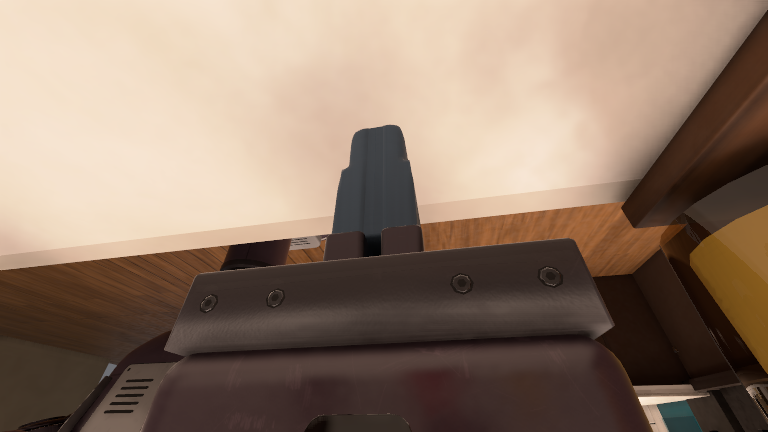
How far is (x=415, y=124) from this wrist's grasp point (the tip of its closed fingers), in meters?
0.13

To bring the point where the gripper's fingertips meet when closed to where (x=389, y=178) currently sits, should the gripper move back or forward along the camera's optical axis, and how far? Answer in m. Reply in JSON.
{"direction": "back", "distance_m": 0.035}

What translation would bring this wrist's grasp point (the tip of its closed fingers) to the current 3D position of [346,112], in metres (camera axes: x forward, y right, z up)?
(0.103, -0.031, 0.059)

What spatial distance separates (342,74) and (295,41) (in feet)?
0.12

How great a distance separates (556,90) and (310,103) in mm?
187

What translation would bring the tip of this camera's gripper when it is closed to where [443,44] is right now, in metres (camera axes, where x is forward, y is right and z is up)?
(0.062, 0.039, 0.089)

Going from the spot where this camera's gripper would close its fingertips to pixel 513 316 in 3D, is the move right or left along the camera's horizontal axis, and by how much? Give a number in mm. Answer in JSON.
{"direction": "right", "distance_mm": 25}

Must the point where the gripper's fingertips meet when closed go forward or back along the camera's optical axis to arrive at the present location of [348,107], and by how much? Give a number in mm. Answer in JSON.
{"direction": "forward", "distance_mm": 99}

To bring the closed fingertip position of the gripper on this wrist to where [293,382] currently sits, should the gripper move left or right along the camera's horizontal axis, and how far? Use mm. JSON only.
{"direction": "left", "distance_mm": 18}

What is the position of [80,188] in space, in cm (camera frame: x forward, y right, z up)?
(30.3, -31.8, 2.9)

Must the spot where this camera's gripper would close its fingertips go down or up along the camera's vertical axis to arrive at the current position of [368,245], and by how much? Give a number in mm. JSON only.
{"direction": "down", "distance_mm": 33}

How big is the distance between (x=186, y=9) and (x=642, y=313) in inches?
131.32

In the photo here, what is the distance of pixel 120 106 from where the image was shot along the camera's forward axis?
0.746ft

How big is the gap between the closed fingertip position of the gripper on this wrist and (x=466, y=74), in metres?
0.12

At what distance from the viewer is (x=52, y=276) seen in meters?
2.64

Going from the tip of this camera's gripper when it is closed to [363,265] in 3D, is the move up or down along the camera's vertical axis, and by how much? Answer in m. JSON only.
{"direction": "down", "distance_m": 0.036}

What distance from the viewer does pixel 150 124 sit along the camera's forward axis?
0.789ft

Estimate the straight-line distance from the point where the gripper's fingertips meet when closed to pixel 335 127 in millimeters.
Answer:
131

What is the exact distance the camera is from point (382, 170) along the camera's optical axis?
9.8cm

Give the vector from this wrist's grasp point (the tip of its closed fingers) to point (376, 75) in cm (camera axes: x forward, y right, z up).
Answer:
(7.9, -0.6, 7.7)
